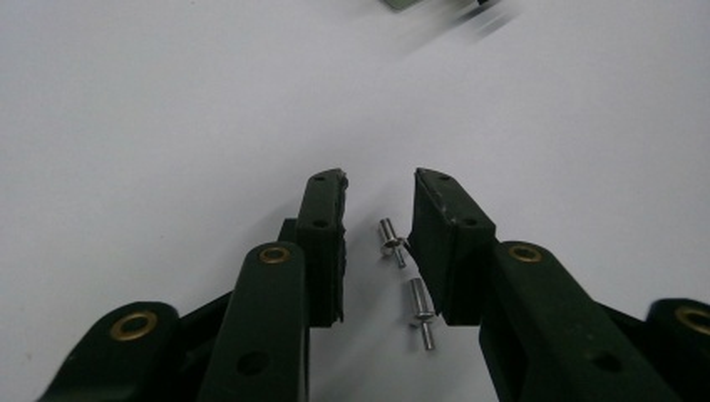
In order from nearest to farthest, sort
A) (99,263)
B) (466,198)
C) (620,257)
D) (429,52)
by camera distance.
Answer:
(466,198), (99,263), (620,257), (429,52)

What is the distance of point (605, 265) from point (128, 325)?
0.470 ft

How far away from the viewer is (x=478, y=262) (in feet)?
0.251

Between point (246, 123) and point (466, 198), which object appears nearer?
point (466, 198)

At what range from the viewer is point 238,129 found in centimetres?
13.3

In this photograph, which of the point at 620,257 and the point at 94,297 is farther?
the point at 620,257

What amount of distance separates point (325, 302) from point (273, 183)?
0.061 meters

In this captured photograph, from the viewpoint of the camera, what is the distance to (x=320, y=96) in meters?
0.144

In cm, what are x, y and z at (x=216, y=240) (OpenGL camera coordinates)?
(-4.4, -1.2, -11.6)

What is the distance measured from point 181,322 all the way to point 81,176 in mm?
88

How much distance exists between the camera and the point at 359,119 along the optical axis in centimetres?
14.1

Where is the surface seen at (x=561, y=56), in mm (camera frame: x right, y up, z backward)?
(97, 68, -169)

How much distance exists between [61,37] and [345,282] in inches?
5.77

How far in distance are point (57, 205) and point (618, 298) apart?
0.187 metres

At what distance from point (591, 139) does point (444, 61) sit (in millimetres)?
70

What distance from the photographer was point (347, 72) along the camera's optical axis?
150 millimetres

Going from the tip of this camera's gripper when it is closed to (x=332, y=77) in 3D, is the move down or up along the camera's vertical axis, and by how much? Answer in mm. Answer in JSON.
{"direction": "up", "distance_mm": 52}

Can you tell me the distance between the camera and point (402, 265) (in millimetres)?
117

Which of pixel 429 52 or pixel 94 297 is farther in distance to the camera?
pixel 429 52

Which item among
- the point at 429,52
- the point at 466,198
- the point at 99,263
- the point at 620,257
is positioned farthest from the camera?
the point at 429,52

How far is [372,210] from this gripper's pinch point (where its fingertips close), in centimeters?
1.5

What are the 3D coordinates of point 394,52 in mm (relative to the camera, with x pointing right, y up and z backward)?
(17, 65, -158)

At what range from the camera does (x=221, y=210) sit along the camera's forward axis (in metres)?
0.120

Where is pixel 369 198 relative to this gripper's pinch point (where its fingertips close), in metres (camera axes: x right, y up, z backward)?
(-0.005, 0.003, -0.016)

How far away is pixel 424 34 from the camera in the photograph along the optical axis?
165mm

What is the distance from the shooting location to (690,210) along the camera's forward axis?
0.141 meters

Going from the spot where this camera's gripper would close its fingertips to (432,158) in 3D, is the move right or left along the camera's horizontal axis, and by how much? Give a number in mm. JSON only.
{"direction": "right", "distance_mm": 20}
